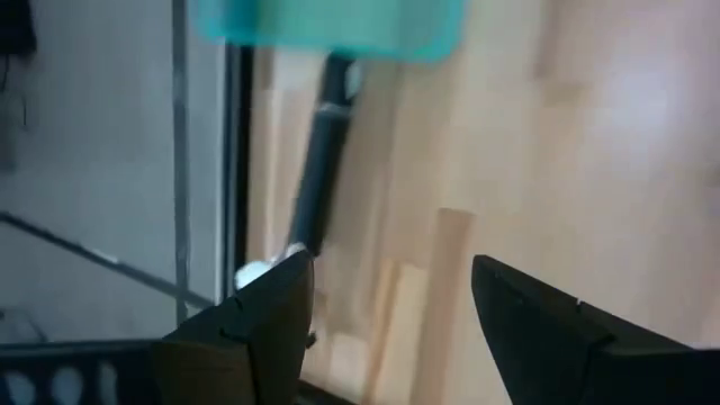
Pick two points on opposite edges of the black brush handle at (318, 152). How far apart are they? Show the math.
Actual span ~ 2.8 cm
Opposite edges: (307, 150), (340, 158)
Span in pixels = sqrt((340 - 307)**2 + (158 - 150)**2) = 34 px
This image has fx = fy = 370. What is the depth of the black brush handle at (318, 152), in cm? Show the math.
Depth = focal length * actual span / span in pixels = 370 * 2.8 / 34 = 30.5 cm
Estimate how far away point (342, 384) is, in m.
0.362
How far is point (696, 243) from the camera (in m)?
0.228
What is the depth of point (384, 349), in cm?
33.6
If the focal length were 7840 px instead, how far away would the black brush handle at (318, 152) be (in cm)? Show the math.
Depth = focal length * actual span / span in pixels = 7840 * 2.8 / 34 = 645.6 cm
